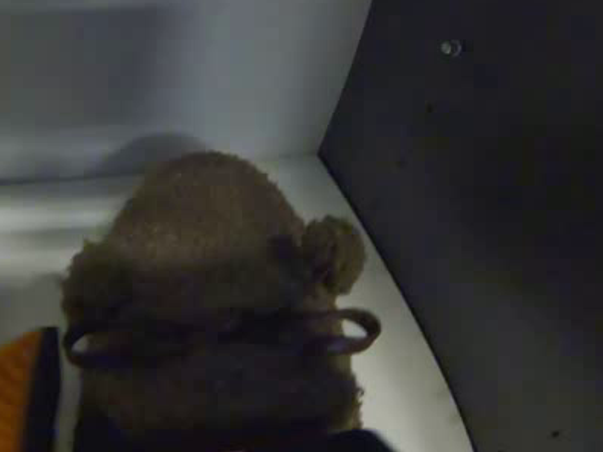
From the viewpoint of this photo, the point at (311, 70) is 20.7 centimetres away.
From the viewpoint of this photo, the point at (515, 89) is 14.2 centimetres away.
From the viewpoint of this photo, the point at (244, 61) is 18.9 centimetres away.
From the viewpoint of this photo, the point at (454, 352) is 19.1 centimetres away.
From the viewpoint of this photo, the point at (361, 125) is 21.8 centimetres away.
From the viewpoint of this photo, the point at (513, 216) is 15.6 centimetres away.
